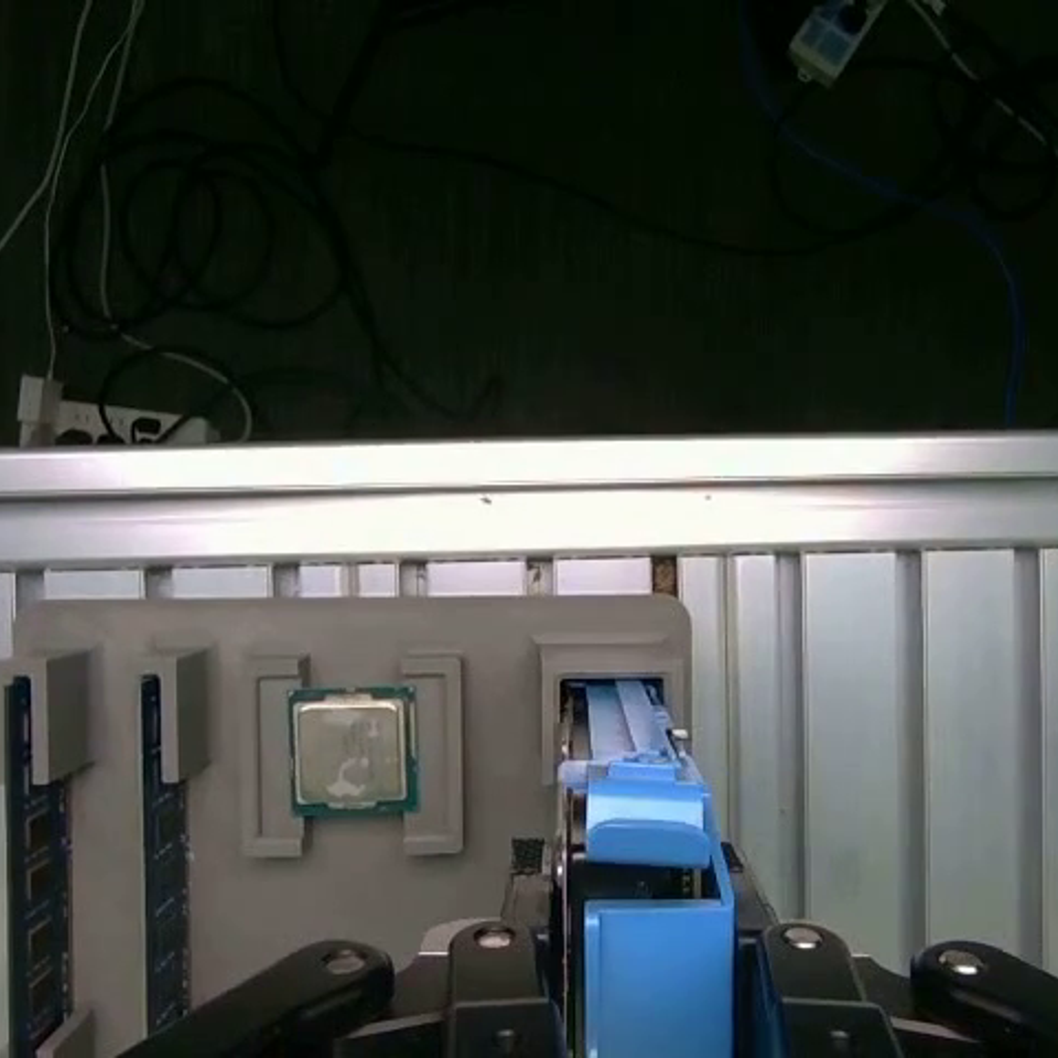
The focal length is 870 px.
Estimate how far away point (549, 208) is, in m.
1.118
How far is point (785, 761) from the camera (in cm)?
28.4
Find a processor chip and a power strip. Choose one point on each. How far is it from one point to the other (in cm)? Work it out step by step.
Processor chip: at (351, 737), depth ≈ 25.4 cm
Power strip: at (47, 419), depth ≈ 107.4 cm
Gap across the image ≈ 63.2 cm
Depth gap = 107.4 − 25.4 = 82.0 cm
Total distance = √(gap across the image² + depth gap²) = √(63.2² + 82.0²) = 103.5 cm
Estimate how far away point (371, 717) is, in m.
0.254
